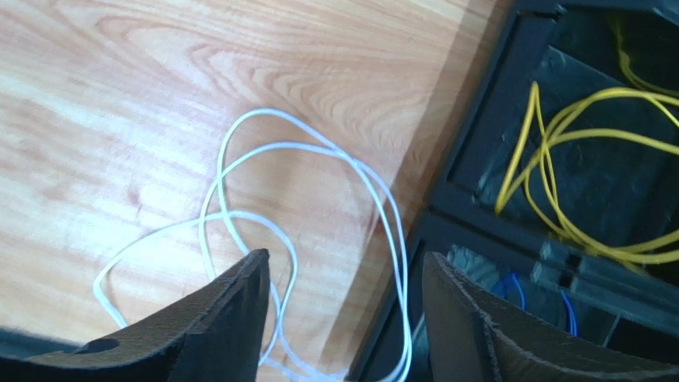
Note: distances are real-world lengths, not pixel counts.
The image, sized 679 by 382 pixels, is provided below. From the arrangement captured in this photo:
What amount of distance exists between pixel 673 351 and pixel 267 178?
0.25m

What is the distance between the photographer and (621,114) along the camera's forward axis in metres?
0.27

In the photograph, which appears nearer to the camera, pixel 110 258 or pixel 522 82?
pixel 522 82

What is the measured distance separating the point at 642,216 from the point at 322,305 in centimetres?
21.2

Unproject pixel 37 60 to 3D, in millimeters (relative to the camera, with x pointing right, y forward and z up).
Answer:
(-143, 216, 62)

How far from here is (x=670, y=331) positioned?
0.21m

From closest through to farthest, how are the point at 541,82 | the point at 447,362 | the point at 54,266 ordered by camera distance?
the point at 447,362 → the point at 54,266 → the point at 541,82

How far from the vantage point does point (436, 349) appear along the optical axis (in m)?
0.12

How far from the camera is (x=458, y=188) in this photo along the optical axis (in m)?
0.22

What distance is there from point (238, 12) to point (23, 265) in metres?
0.17

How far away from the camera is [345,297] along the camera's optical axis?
0.27 meters

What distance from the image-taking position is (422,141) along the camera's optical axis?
0.26 m

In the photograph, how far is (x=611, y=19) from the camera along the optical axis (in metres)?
0.20

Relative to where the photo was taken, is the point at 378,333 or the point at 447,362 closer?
the point at 447,362

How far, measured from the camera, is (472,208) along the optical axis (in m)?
0.22

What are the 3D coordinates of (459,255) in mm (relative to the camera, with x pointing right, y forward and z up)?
(72, 268, -39)

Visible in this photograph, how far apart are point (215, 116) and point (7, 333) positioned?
15.9cm
